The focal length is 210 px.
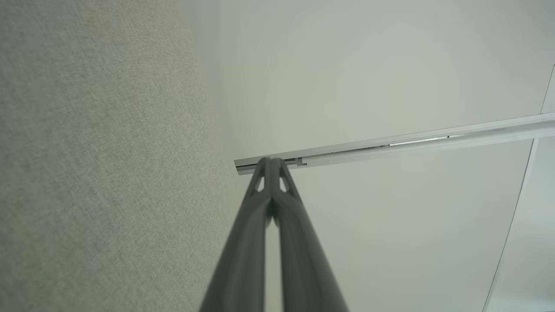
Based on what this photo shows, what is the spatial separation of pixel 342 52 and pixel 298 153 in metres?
0.34

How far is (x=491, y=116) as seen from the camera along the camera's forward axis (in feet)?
2.13

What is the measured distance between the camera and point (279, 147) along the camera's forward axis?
2.434 ft

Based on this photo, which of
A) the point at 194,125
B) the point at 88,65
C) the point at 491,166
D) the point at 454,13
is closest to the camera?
the point at 88,65

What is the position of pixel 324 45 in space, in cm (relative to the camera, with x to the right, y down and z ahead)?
(13.6, -29.7, 60.3)

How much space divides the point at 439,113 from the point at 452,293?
33.04 inches

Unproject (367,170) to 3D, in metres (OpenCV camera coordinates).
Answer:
(0.323, 0.072, 0.760)

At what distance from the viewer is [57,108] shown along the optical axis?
0.13m

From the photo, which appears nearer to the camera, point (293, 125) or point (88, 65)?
point (88, 65)

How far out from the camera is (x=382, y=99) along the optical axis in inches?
25.78

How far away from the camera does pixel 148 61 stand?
224 millimetres

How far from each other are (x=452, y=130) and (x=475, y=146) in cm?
11.7

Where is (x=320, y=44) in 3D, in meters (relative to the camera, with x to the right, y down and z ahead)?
(0.122, -0.300, 0.603)

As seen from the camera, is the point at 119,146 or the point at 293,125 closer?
the point at 119,146

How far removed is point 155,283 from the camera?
0.18 metres

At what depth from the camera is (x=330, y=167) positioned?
764 mm

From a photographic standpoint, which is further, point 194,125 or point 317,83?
point 317,83

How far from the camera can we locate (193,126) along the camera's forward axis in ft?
0.97

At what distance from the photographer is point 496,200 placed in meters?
0.74

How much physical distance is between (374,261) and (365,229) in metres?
0.17

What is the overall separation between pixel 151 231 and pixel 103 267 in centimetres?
4.6

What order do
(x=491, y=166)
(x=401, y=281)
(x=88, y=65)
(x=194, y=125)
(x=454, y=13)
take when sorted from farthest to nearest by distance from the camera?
(x=401, y=281), (x=491, y=166), (x=454, y=13), (x=194, y=125), (x=88, y=65)

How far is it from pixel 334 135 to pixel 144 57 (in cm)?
59.5
